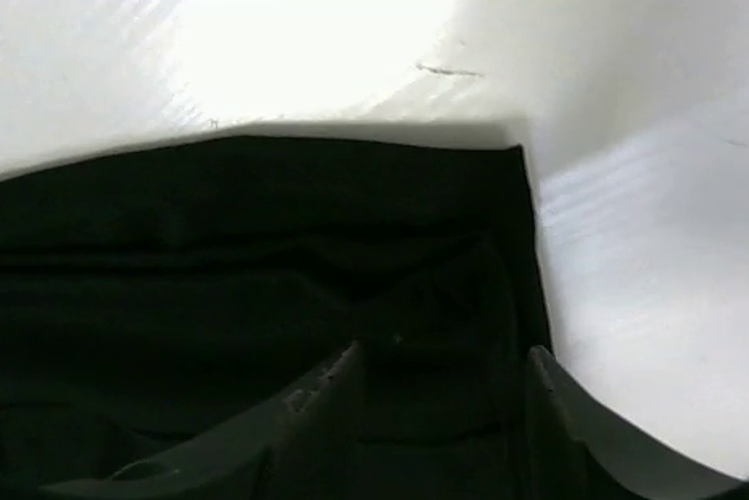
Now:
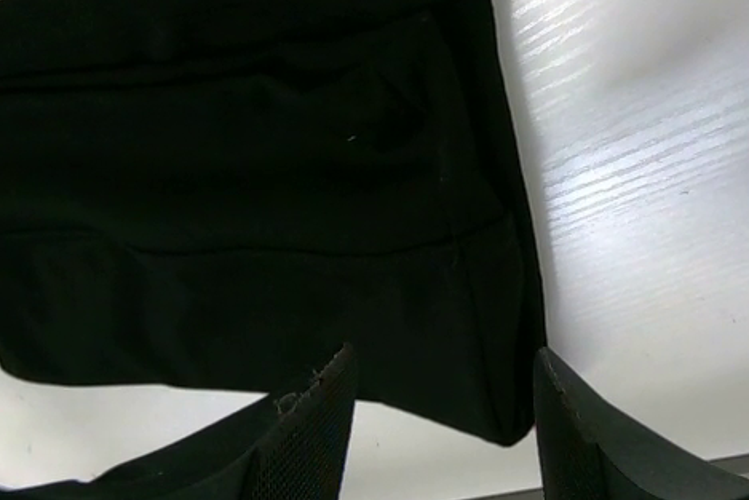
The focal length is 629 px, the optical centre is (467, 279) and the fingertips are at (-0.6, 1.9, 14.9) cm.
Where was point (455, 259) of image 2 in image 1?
[505, 448]
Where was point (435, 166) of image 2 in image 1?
[484, 367]
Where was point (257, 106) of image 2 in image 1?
[287, 297]
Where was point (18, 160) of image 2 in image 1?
out of view
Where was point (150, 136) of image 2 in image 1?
[157, 319]
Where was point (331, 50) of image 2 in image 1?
[370, 250]
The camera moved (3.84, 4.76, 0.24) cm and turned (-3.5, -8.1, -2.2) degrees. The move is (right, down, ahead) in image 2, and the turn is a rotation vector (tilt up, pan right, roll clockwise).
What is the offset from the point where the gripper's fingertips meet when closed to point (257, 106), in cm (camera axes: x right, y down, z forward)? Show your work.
Same point in image 1: (287, 297)
Lens distortion: small
Corrected for the turn = (287, 297) rotated by (3.5, 8.1, 2.2) degrees = (380, 253)
Shift in y = 253 - 106 = 147 px
Pixels from centre = 253 - 279 = -26 px
Depth = (focal length * move down - pixels from centre * move ahead) / shift = (629 * 4.76 - (-26) * 0.24) / 147 = (2994.04 - (-6.24)) / 147 = 3000.28 / 147 = 20.4 cm
Right of the camera = (x - centre x) * depth / focal length = (257 - 467) * 20.4 / 629 = -6.8 cm
Down from the camera = (y - centre y) * depth / focal length = (106 - 279) * 20.4 / 629 = -5.6 cm
Offset = (right, down, depth) - fingertips = (-6.8, -5.6, 20.4) - (-0.6, 1.9, 14.9) = (-6.2, -7.5, 5.5) cm
Would closing now pinch that exact spot? no
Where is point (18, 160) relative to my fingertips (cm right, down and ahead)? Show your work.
Same point in image 1: out of view, so can't triangulate
Depth: about 24.8 cm
Right of the camera: about -18.0 cm
Down from the camera: about -4.8 cm
Offset = (right, down, depth) - fingertips = (-18.0, -4.8, 24.8) - (-0.6, 1.9, 14.9) = (-17.4, -6.7, 9.9) cm
Would closing now pinch that exact spot? no
